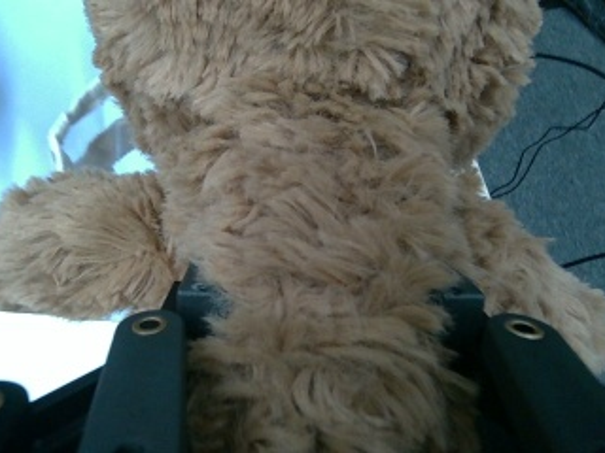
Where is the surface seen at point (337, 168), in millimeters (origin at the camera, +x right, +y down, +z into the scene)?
(7, -12, 86)

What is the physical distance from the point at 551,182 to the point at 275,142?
132.0cm

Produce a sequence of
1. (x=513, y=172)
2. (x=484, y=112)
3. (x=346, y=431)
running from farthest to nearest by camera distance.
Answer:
(x=513, y=172) → (x=484, y=112) → (x=346, y=431)

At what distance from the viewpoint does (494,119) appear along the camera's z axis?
4.14 inches

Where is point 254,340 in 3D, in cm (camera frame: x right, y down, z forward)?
(-0.9, 2.1, 7.5)

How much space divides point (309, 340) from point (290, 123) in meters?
0.044

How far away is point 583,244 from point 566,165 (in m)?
0.228

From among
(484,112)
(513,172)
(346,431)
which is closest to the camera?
(346,431)

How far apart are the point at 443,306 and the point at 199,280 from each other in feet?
0.157

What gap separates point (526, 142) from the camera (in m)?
1.221

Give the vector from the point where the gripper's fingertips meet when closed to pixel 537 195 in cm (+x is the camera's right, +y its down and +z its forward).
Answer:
(64.9, -9.3, 107.5)

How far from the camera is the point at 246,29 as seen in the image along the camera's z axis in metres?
0.086

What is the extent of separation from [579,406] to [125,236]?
4.18 inches

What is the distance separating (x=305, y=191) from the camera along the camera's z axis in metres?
0.083

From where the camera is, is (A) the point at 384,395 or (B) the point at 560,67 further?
(B) the point at 560,67

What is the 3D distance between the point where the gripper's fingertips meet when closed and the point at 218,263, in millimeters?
36

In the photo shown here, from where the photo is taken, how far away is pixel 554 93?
1268 millimetres

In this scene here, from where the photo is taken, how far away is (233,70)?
0.088 meters

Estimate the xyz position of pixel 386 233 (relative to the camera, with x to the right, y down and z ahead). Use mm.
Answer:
(17, 1, 84)

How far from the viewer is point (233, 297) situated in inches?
3.10

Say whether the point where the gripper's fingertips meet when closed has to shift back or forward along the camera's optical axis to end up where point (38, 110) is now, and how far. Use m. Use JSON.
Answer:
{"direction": "forward", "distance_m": 0.286}

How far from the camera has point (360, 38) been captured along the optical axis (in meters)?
0.085

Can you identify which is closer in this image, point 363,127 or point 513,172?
point 363,127

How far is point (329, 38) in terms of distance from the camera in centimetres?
8.5

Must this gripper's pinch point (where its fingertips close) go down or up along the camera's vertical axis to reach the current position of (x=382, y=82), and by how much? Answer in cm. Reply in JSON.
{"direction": "up", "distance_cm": 3.7}

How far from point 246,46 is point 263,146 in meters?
0.022

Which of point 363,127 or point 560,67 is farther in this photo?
point 560,67
